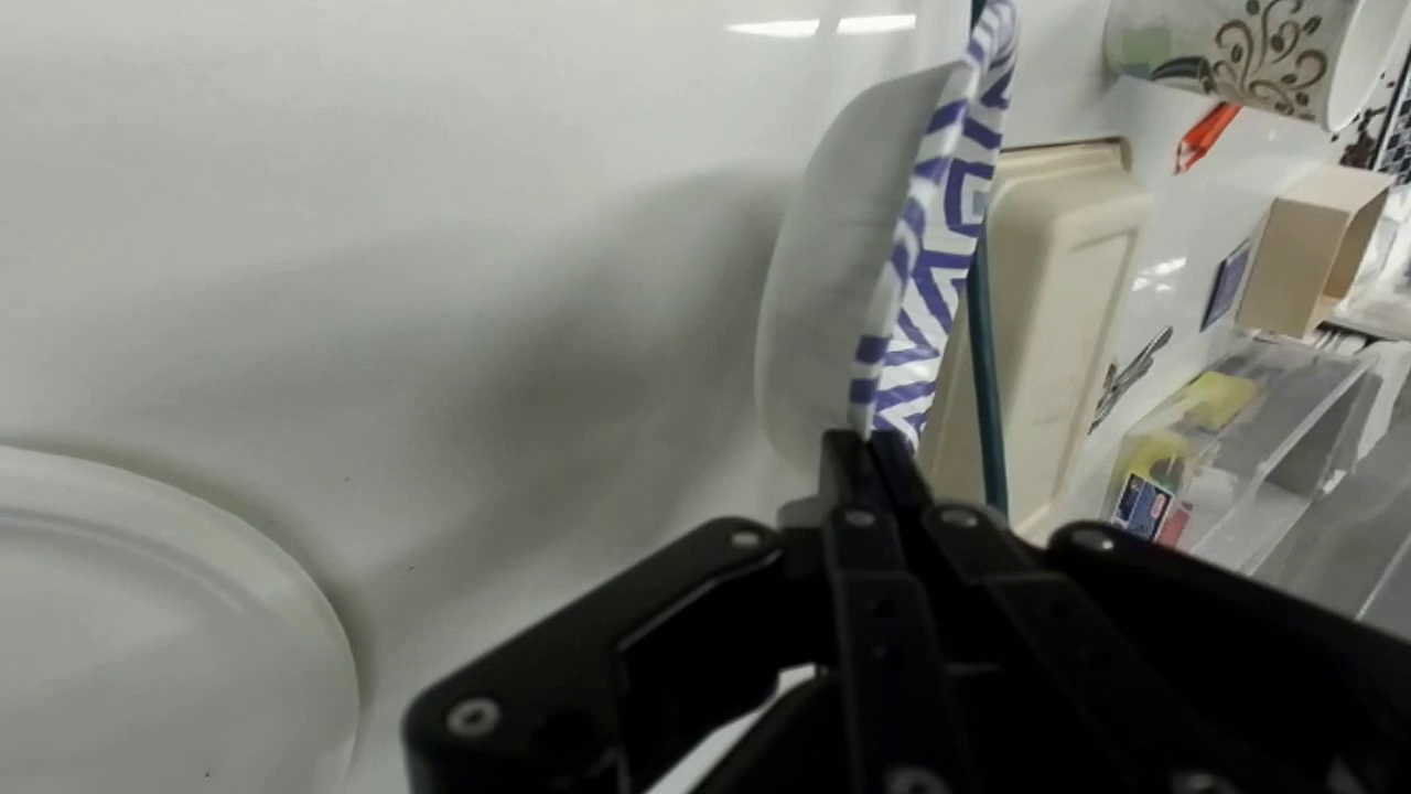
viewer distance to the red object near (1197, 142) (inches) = 22.3
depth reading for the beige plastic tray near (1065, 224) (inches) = 12.7
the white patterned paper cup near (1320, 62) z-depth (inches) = 14.0
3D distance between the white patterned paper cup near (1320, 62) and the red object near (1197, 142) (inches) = 8.9
